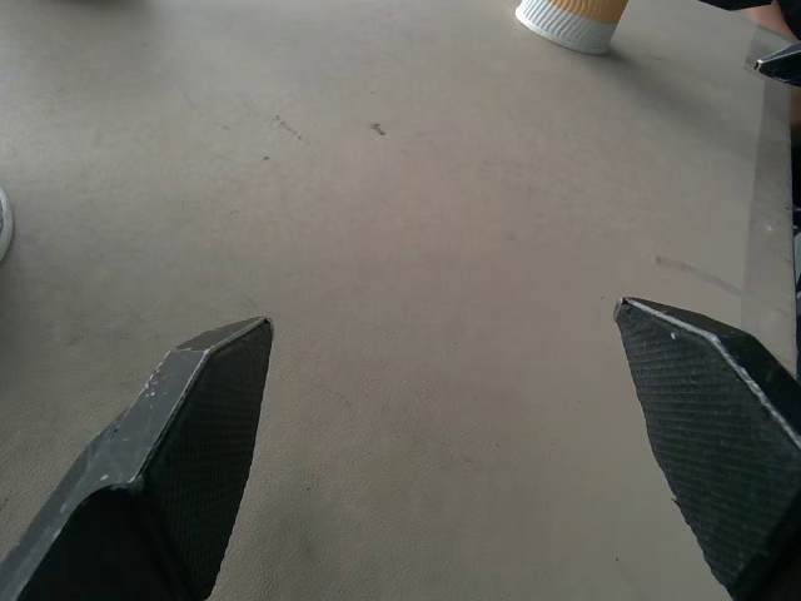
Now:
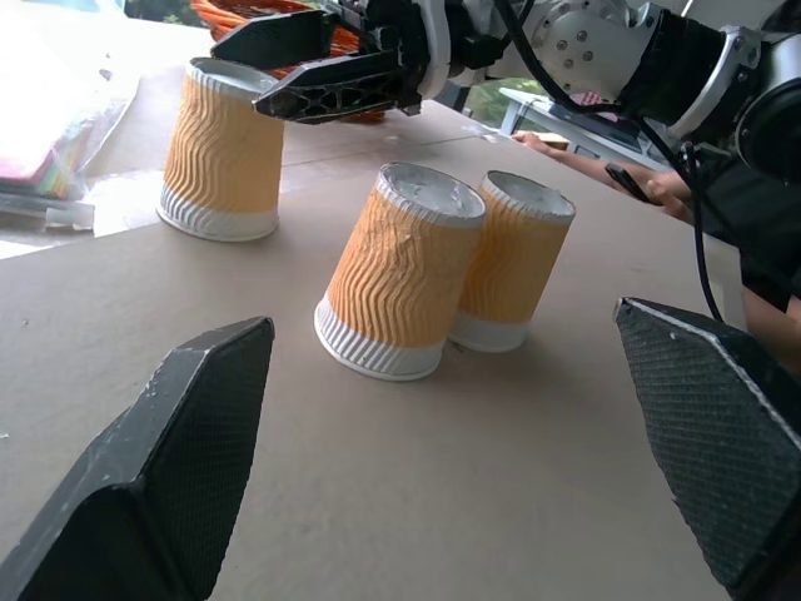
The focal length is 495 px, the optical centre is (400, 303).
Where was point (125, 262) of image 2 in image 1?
out of view
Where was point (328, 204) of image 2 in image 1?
out of view
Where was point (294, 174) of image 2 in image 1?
out of view
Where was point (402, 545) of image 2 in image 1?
hidden
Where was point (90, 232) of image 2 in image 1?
out of view
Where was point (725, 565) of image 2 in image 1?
on the gripper
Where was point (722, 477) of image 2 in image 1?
on the gripper
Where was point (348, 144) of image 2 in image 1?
out of view
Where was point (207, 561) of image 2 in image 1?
on the gripper
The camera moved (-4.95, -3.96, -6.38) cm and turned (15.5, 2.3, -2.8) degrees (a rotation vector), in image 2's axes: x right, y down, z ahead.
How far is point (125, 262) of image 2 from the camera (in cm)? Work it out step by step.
In image 1: out of view, so can't triangulate
Depth by eye ≈ 23.8 cm
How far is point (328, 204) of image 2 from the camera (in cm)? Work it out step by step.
In image 1: out of view, so can't triangulate
Depth by eye ≈ 35.3 cm
